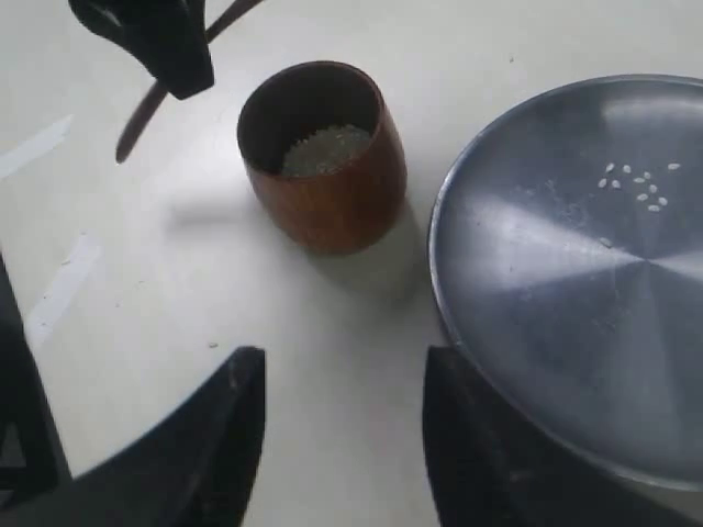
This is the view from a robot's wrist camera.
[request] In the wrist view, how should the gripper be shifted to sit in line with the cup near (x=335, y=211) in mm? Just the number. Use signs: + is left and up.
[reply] 4, 2
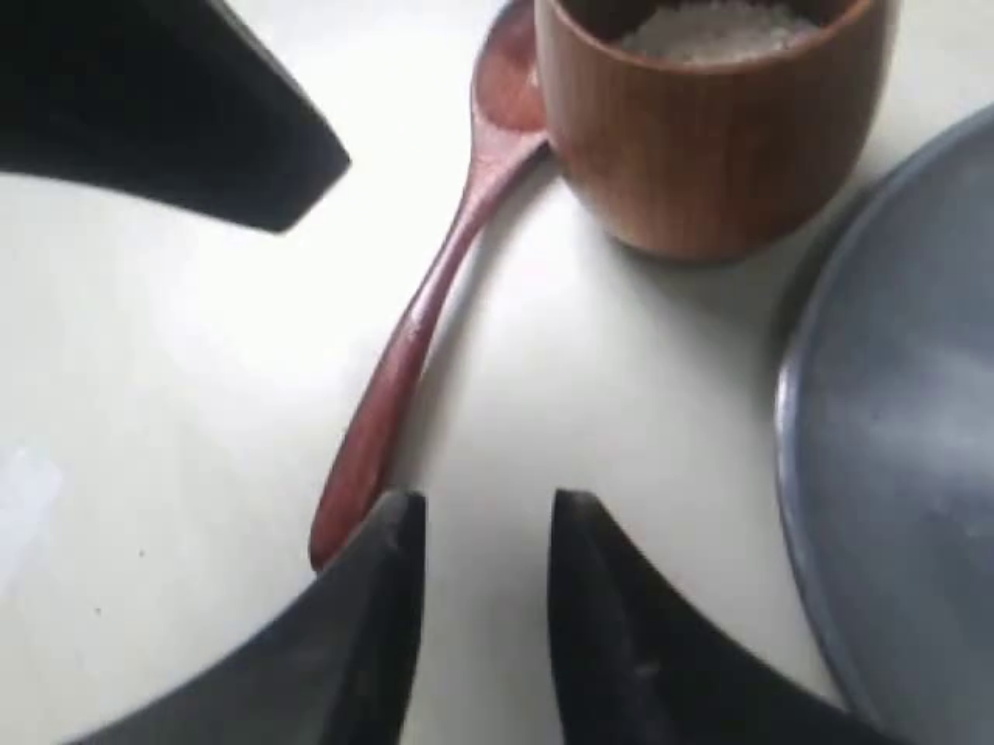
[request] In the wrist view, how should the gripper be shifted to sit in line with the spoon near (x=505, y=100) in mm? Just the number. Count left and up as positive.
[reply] -5, 59
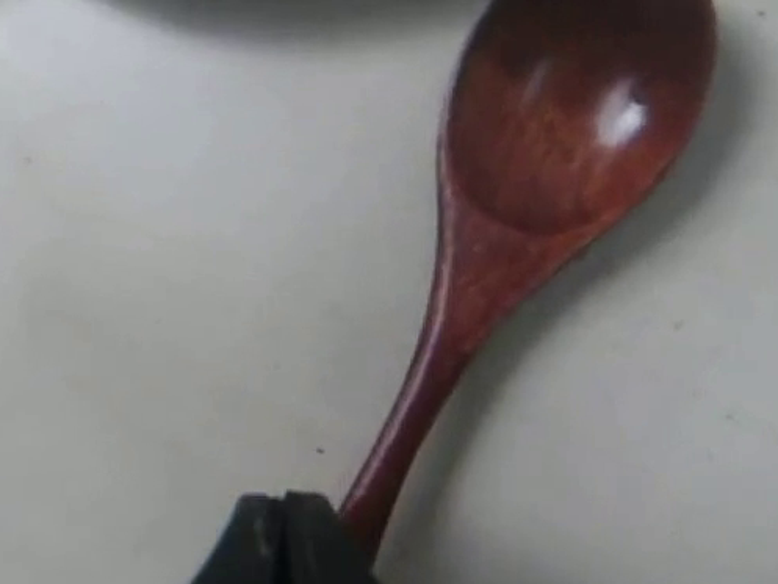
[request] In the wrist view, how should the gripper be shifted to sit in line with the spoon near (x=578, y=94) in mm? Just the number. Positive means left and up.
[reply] -48, 66
